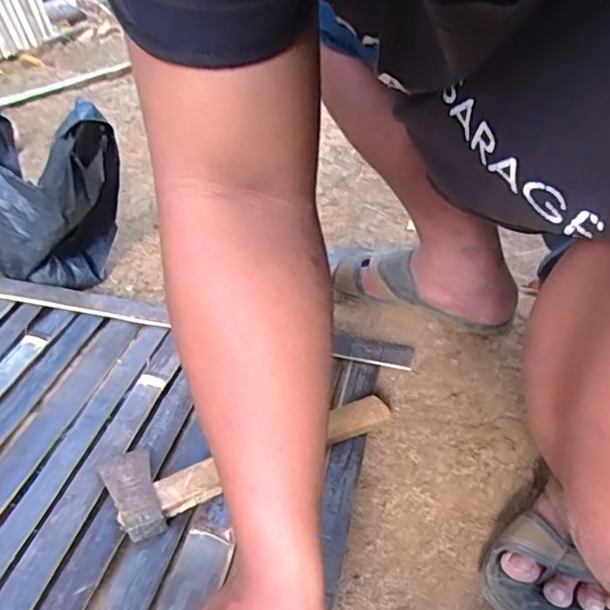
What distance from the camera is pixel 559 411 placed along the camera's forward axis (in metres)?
0.19

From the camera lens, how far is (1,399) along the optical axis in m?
0.57

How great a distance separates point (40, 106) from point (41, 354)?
92.7 cm

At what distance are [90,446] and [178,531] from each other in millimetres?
132

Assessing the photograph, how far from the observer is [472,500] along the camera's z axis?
0.50 meters

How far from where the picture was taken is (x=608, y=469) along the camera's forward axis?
159mm

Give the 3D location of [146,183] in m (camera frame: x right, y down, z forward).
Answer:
(-0.289, -0.213, 1.058)

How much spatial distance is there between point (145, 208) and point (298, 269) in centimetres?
70.7

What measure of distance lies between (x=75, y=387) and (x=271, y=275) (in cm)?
38.7

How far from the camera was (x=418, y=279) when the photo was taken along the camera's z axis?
0.68 metres

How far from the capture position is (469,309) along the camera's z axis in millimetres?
660

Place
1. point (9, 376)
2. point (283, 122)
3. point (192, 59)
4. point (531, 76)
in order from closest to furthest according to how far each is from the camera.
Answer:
point (531, 76) → point (192, 59) → point (283, 122) → point (9, 376)

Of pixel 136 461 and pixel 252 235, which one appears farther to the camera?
pixel 136 461

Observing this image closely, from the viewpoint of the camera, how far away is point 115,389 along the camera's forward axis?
594mm

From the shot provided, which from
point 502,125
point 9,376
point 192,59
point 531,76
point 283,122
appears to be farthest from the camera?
point 9,376

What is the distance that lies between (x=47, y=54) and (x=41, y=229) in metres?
1.41

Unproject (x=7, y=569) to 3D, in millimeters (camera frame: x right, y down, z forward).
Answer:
(-241, 214, 424)

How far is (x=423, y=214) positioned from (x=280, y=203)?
351mm

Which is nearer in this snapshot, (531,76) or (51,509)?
(531,76)

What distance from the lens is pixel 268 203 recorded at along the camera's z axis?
31.4 cm

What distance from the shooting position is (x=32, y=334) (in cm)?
65.6

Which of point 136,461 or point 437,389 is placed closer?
point 136,461

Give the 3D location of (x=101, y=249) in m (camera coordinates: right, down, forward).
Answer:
(-0.283, -0.072, 0.793)
